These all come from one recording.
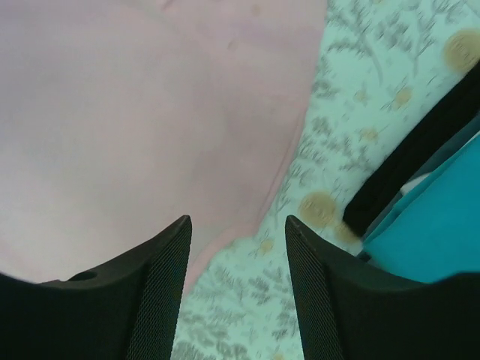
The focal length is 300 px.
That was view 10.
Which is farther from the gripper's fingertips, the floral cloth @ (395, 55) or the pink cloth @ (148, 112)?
floral cloth
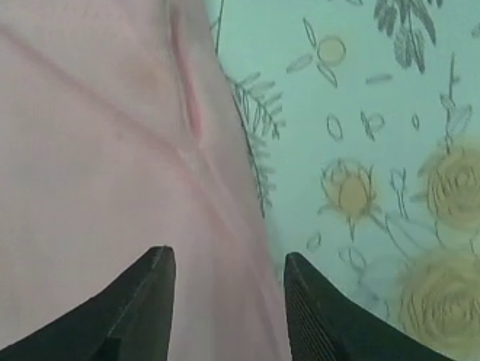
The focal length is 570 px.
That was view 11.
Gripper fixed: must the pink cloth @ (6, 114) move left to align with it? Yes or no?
no
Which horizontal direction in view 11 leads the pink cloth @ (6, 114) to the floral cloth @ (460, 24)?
right
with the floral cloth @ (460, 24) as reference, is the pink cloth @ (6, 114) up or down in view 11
down
